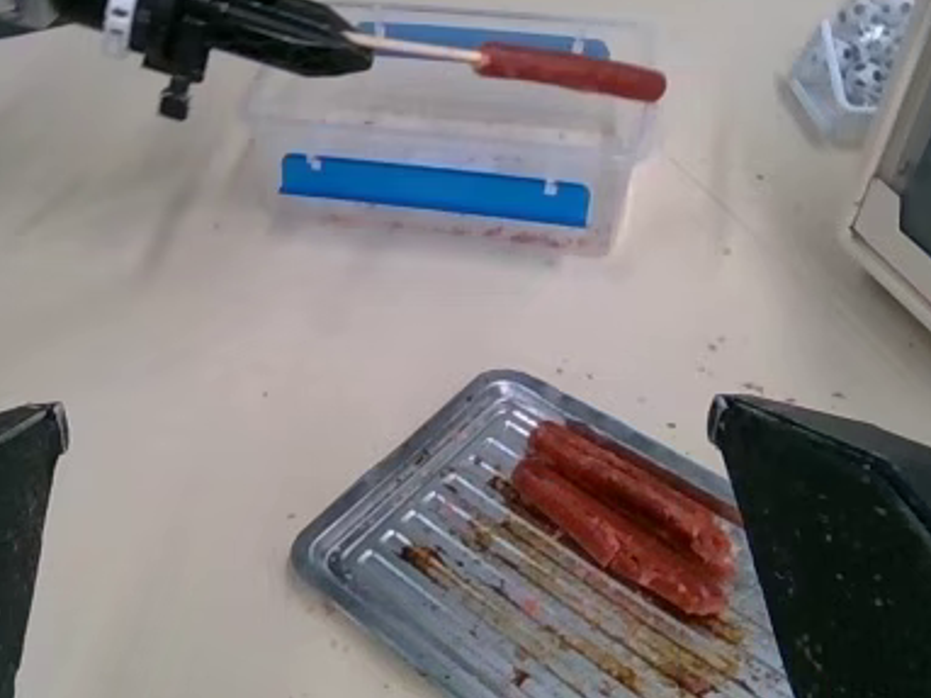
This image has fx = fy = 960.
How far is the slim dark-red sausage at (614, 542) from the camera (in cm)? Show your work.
Actual span ≈ 8.5 cm
Endpoints: (513, 477), (721, 612)
Apparent span = sqrt((721 - 513)^2 + (612 - 477)^2) = 248 px
Distance = focal length * actual span / apparent span = 960 * 8.5 / 248 = 32.9 cm
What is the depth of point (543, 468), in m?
0.359
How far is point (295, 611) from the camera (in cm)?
34.8
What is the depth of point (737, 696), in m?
0.304
